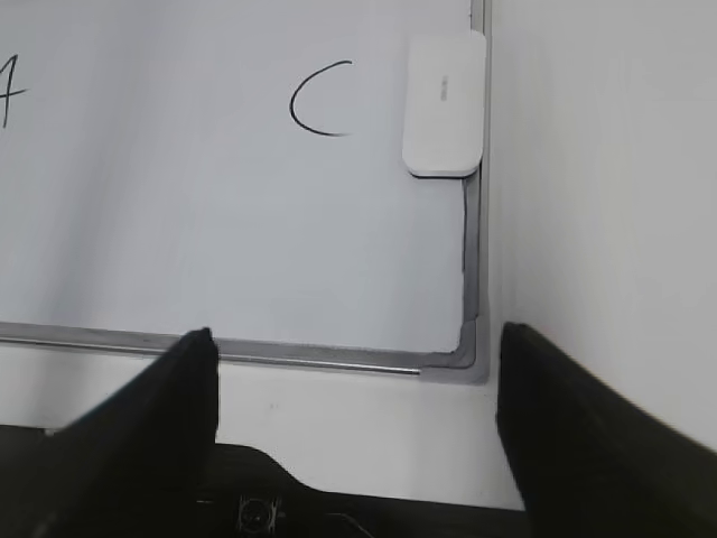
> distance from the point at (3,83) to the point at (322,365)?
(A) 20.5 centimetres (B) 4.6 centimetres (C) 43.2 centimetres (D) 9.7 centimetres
C
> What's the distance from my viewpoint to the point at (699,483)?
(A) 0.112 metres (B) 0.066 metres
B
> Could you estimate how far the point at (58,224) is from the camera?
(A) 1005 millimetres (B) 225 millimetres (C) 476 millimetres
C
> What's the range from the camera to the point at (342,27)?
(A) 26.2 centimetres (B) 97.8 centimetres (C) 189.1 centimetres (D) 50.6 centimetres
D
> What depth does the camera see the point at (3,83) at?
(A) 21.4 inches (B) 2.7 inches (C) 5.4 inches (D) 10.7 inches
A
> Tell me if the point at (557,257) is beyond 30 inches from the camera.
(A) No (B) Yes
A
